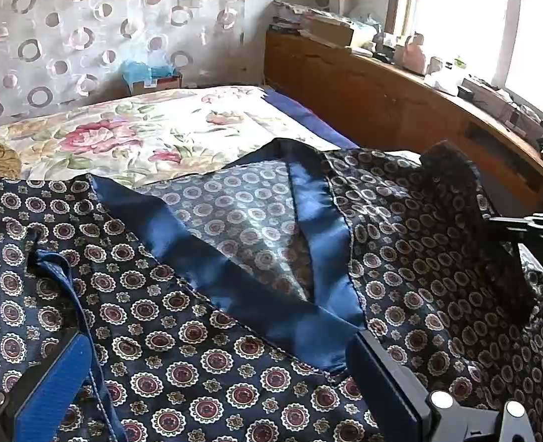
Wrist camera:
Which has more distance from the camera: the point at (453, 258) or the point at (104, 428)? the point at (453, 258)
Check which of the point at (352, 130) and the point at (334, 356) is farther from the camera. the point at (352, 130)
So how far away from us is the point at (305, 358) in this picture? 15.1cm
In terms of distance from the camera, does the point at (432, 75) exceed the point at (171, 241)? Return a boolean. true
